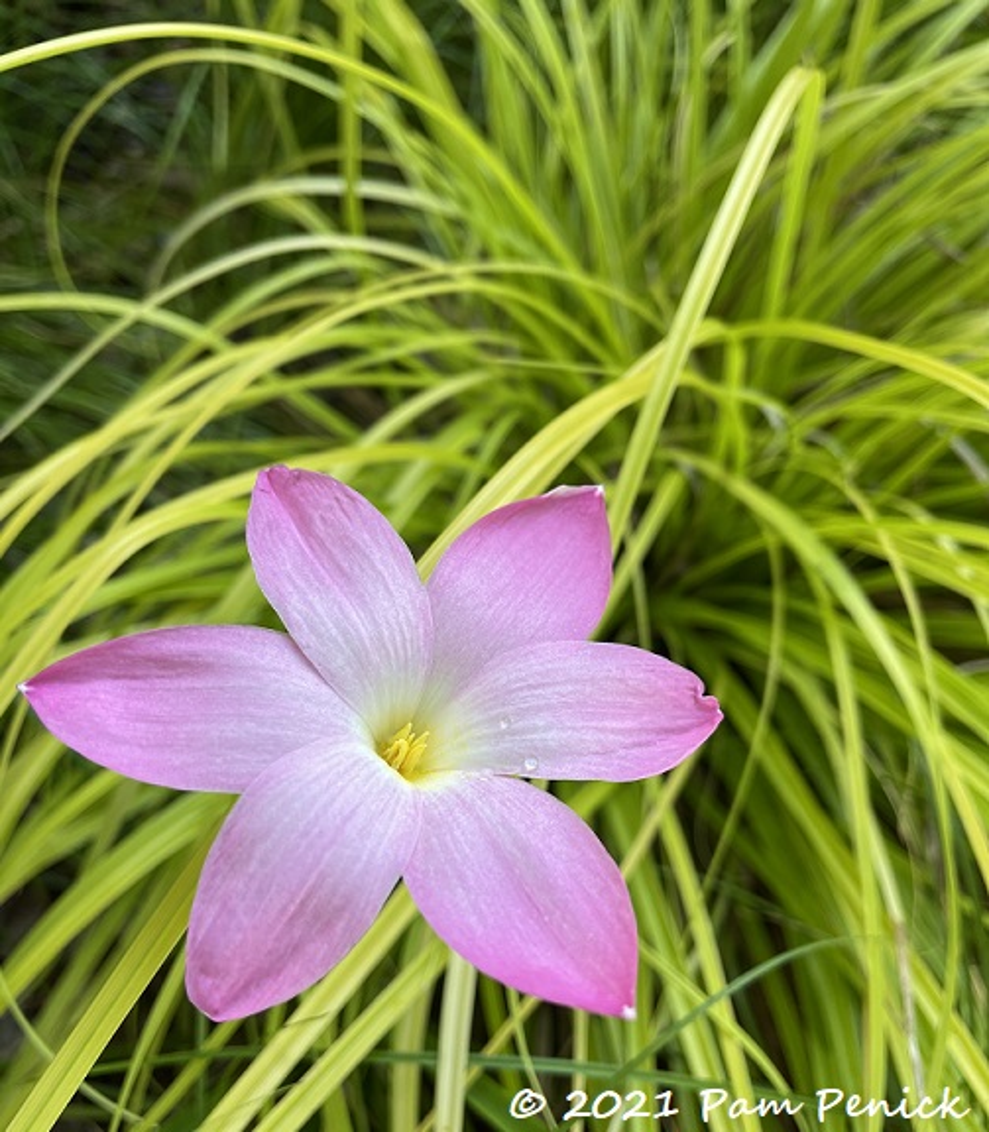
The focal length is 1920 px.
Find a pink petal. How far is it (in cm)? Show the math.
Location: (187, 704)
Edge pixels: (30, 700), (349, 708)
Size in the image = √((349 − 30)² + (708 − 700)²) = 319 px
True size ≈ 3.7 cm
Depth = focal length × true size / size in the image = 1920 × 3.7 / 319 = 22.3 cm
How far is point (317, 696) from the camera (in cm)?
23.1
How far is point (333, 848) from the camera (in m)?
0.218
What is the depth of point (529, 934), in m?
0.218
